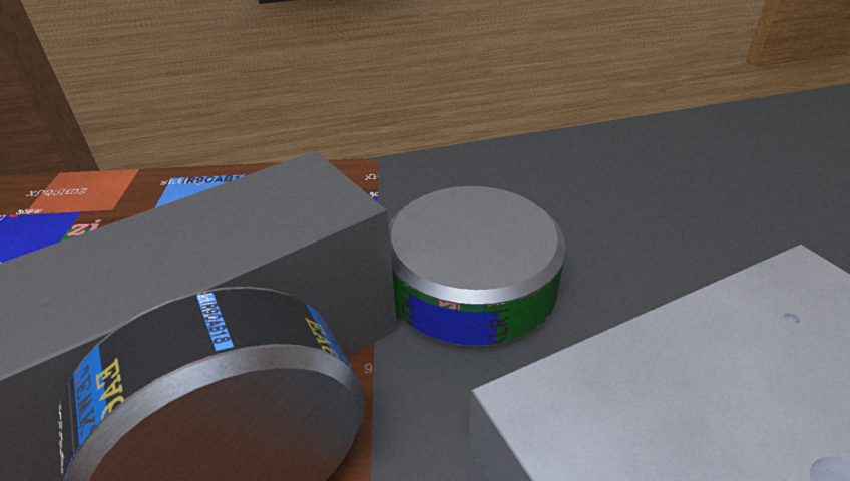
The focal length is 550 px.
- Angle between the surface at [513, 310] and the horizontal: 90 deg
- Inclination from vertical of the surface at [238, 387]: 0 deg
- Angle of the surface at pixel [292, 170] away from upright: 90 deg
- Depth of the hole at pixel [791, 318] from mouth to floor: 0.4 centimetres
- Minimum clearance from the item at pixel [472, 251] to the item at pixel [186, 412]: 4.8 centimetres
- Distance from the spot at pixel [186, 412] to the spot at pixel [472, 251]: 14.0 centimetres
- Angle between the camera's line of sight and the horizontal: 39 deg
